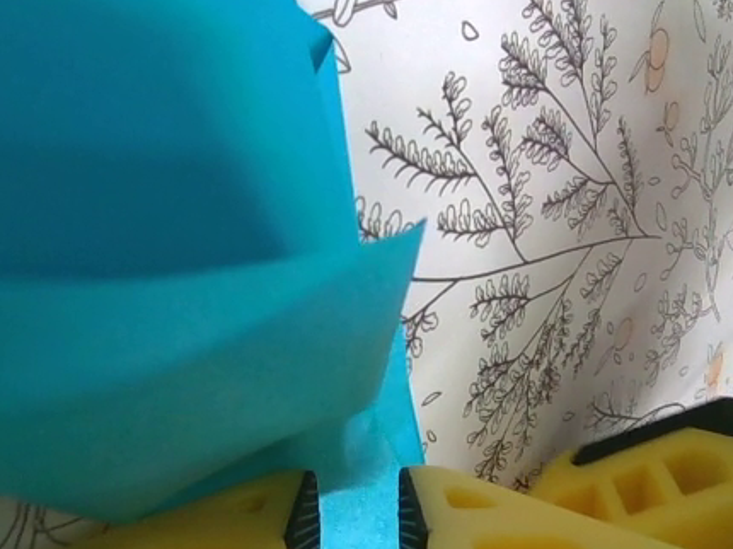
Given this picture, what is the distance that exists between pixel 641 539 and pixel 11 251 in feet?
0.218

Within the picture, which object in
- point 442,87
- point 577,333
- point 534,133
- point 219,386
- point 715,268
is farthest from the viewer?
point 715,268

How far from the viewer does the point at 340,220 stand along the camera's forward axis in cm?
8.3

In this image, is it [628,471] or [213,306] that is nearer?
[213,306]

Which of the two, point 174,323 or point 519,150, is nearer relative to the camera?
point 174,323

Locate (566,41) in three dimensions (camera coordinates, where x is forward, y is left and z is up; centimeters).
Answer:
(11.8, -3.6, 4.2)

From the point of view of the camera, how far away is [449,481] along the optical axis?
8.4cm

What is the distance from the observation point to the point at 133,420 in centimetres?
6.8

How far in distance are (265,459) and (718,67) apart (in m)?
0.157

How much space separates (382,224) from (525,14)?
4.4cm

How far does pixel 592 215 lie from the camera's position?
14.3 centimetres

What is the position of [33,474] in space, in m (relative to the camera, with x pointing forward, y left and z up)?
(0.065, 0.033, -0.020)

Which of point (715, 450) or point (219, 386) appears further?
point (715, 450)

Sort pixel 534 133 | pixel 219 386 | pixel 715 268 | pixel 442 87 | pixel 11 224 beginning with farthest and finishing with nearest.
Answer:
pixel 715 268
pixel 534 133
pixel 442 87
pixel 219 386
pixel 11 224

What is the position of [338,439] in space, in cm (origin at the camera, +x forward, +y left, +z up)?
(9.5, 0.4, -2.3)

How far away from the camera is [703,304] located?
0.702 ft

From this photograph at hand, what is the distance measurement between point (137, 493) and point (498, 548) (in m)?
0.040

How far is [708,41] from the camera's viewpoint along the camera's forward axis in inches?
6.48

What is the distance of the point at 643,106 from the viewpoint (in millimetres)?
147

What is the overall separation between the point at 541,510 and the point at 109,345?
0.165ft

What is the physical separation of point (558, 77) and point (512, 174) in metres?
0.020

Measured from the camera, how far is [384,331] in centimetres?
9.4

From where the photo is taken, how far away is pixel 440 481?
0.084 m
